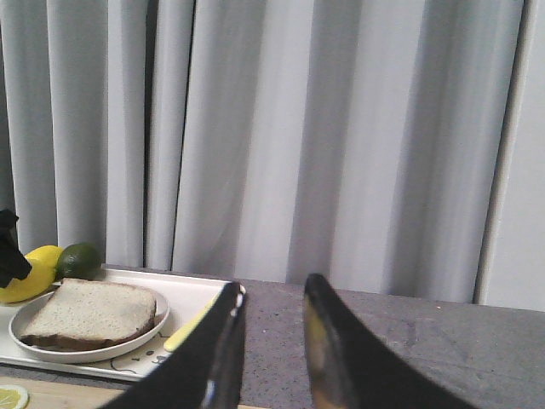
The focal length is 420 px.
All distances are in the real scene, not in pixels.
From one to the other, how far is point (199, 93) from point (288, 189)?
8.85 inches

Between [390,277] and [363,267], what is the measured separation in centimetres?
5.0

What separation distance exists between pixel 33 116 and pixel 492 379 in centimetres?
85.5

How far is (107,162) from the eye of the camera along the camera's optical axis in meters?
0.804

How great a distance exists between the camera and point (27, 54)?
76.3cm

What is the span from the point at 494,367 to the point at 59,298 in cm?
57.1

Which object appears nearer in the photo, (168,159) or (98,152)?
(168,159)

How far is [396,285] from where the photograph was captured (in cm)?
76.8

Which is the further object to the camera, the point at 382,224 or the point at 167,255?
the point at 167,255

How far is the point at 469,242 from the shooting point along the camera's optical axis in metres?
0.719

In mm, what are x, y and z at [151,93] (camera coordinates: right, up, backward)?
(-210, 180, -747)

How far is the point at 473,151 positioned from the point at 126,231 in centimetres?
62.0

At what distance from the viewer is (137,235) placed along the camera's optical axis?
789 mm

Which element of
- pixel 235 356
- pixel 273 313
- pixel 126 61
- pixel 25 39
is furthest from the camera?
pixel 25 39

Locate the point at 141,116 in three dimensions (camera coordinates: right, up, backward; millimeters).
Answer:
(-226, 139, -745)

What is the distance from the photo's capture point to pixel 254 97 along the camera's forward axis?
2.437 ft

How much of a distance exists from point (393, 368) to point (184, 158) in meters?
0.705

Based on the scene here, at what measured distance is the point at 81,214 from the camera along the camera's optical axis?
813 mm

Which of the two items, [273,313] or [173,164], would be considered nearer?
[273,313]

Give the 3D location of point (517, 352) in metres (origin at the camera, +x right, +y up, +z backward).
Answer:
(0.342, -0.217, -0.584)

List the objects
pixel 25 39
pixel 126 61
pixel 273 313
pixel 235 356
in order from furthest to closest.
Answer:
pixel 25 39, pixel 126 61, pixel 273 313, pixel 235 356

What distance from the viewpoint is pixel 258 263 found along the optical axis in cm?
80.5

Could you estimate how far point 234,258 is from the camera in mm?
828
